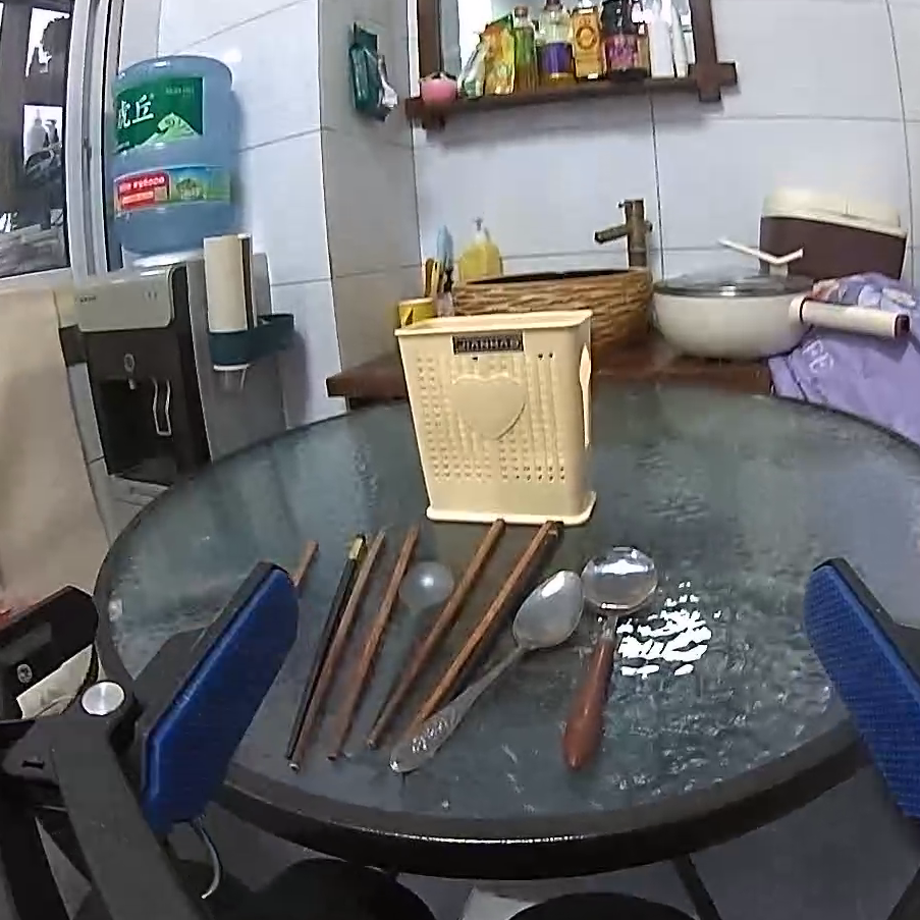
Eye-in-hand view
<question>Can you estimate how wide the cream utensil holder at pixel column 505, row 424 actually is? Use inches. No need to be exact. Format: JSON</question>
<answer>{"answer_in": 5}</answer>
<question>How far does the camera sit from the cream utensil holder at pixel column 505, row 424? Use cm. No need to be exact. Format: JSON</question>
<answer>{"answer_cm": 46}</answer>
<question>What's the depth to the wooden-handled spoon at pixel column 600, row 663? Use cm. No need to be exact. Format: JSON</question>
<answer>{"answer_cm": 29}</answer>
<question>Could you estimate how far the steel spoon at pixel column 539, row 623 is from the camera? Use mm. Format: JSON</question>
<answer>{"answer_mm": 330}</answer>
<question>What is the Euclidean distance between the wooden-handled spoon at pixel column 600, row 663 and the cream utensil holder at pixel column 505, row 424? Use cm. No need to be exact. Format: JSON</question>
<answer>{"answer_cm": 21}</answer>
